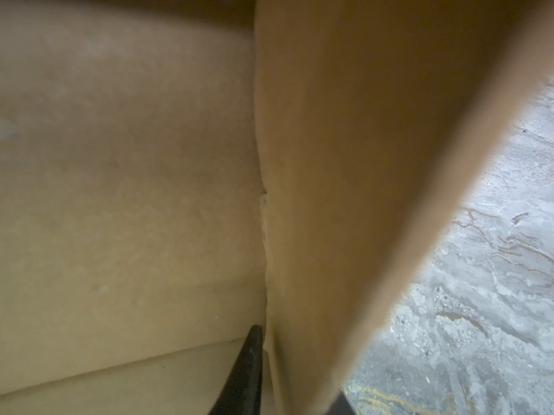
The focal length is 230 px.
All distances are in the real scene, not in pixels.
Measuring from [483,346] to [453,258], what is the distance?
5.8cm

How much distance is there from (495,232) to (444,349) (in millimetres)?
112

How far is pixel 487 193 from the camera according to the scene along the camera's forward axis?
215 mm

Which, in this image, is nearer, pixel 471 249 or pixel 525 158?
pixel 471 249

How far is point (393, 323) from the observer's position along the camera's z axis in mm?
160

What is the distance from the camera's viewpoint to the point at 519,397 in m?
0.155

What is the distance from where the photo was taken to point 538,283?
188 mm

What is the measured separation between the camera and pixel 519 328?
17.2cm

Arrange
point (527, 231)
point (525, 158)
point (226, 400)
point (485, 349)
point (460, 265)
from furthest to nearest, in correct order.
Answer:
1. point (525, 158)
2. point (527, 231)
3. point (460, 265)
4. point (485, 349)
5. point (226, 400)

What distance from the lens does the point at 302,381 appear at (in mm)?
84

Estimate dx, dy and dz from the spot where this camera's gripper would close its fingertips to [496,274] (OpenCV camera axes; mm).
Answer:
(176, 2, 90)

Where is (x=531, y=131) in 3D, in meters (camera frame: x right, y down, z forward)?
(0.288, -0.080, 0.258)

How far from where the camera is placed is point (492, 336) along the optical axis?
167mm

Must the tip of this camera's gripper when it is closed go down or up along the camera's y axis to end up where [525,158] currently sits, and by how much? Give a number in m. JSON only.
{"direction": "up", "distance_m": 0.097}

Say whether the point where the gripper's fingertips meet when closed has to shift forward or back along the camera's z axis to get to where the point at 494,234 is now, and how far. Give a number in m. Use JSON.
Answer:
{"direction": "forward", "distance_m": 0.104}

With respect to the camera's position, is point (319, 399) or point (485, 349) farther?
point (485, 349)

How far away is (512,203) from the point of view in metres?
0.215

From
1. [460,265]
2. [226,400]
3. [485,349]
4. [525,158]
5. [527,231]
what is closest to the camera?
[226,400]

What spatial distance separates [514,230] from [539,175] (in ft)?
0.267

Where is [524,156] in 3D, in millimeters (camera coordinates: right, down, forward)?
(261, -51, 241)

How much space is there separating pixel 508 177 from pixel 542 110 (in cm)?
13.3

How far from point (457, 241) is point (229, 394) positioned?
20.8 cm

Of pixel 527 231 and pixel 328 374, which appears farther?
pixel 527 231

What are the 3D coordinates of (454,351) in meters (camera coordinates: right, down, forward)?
(0.121, 0.092, 0.159)

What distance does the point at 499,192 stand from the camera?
8.57 inches

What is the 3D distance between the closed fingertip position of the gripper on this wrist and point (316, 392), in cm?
3.2

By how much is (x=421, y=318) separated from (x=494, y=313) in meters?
0.061
